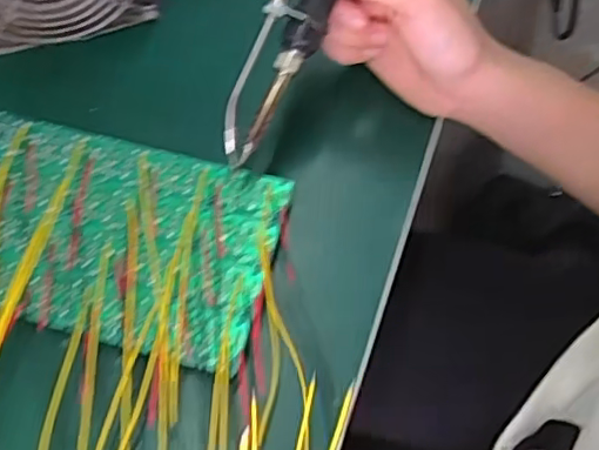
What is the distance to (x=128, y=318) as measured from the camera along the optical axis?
321 millimetres

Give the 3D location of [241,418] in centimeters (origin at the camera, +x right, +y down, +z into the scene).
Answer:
(-2.7, 8.8, 32.1)

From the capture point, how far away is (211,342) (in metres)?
0.32

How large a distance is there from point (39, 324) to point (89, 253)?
0.04 m

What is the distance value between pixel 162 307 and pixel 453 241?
25.9 centimetres

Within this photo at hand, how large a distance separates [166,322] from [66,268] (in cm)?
5.9

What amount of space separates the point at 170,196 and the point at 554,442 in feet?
0.81

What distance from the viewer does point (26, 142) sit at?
362mm

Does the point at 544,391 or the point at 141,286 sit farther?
the point at 544,391

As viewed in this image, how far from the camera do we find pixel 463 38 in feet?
1.10

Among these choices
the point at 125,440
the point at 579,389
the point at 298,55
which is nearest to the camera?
the point at 125,440

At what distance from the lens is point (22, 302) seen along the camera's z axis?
32.5cm

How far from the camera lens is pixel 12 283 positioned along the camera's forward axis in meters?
0.33

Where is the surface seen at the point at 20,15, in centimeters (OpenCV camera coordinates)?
(-16.3, -12.2, 38.3)

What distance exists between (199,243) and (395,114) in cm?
13.7

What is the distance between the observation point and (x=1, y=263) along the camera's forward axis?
33.2 centimetres

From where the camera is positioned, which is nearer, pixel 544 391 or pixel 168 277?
pixel 168 277

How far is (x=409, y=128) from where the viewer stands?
1.283 feet

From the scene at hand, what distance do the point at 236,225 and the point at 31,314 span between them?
0.350ft

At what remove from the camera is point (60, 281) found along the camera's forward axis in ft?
1.08

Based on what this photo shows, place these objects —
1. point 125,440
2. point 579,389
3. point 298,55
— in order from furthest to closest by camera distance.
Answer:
point 579,389 → point 298,55 → point 125,440

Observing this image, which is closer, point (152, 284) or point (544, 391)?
point (152, 284)

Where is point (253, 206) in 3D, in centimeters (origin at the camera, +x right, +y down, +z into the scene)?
(-2.4, -1.0, 34.8)
